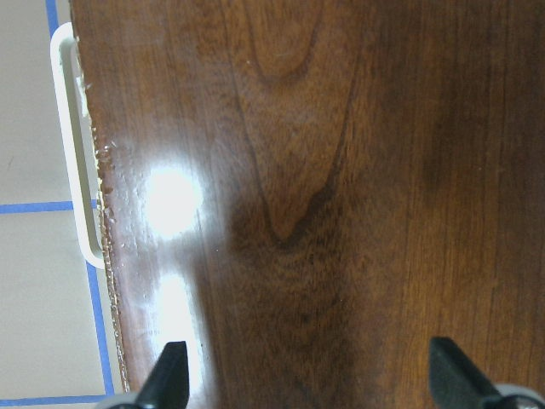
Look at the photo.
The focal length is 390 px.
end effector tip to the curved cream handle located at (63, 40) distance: 24.2 cm
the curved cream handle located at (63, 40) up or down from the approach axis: up
